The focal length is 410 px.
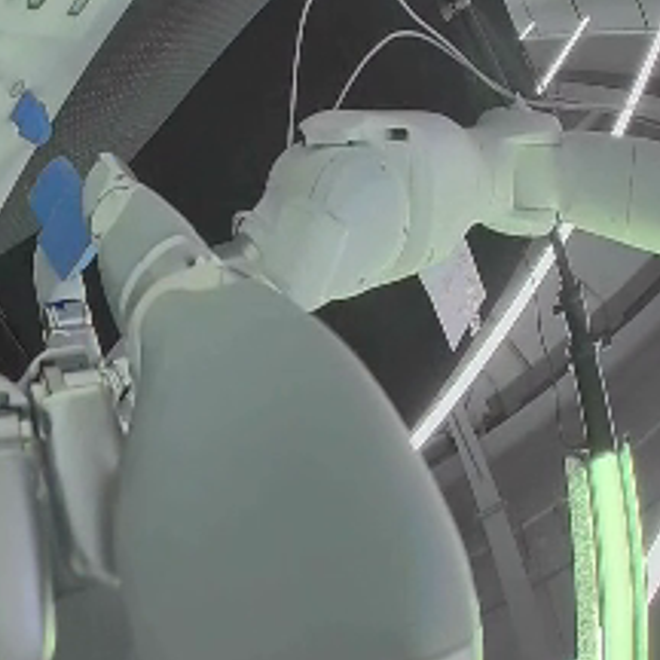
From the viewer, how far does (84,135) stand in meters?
0.350

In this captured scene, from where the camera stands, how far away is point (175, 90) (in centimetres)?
54.2

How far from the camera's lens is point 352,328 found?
1.186 metres

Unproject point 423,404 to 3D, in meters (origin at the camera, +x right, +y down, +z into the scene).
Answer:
(0.305, 0.188, 1.357)

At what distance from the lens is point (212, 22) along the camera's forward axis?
0.432m

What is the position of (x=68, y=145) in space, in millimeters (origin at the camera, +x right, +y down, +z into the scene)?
(-241, -149, 325)

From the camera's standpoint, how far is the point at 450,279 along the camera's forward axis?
1289mm

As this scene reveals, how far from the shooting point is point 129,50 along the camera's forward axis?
289mm

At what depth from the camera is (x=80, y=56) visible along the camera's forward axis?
0.218 metres

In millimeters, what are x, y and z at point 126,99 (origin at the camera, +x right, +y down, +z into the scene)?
(-208, -208, 385)

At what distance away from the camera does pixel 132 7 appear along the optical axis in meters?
0.233

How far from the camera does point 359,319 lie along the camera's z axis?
118.7 cm
